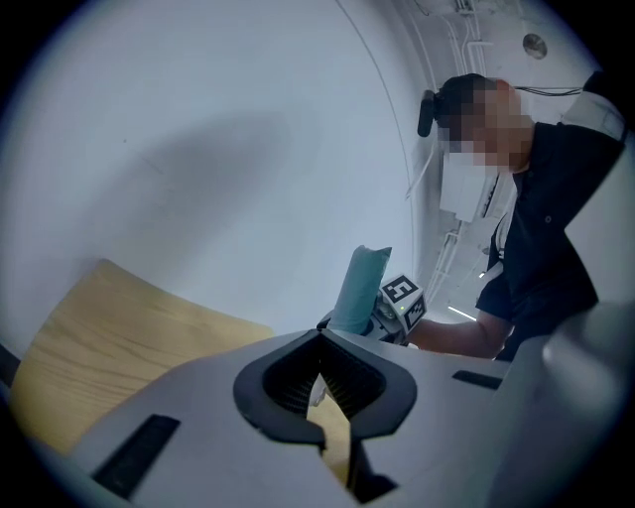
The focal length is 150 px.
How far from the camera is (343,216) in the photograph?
2.409 feet

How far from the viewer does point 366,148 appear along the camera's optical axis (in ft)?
2.23

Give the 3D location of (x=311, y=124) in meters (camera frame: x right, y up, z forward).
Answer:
(-0.028, 0.492, 0.465)

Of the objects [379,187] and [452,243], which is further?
[452,243]

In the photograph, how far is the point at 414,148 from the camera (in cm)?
106.3

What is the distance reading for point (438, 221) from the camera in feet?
8.11

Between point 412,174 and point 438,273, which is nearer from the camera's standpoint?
point 412,174

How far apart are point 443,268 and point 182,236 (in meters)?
4.02

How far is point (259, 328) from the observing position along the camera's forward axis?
572 millimetres

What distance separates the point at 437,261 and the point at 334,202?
3629 millimetres

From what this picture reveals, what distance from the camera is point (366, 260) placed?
0.746 ft

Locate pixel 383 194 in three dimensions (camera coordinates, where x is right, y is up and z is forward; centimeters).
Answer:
(44.2, 39.9, 93.1)

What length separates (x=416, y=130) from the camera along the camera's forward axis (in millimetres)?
1006

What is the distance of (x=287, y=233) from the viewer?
55.1 cm

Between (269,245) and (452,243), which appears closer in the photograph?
(269,245)

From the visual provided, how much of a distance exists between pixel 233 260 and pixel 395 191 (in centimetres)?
117.1

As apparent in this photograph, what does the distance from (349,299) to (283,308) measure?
50.1 cm

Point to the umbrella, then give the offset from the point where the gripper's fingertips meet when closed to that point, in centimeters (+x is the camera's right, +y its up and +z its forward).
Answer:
(360, 288), offset (5.7, 0.0, 11.2)
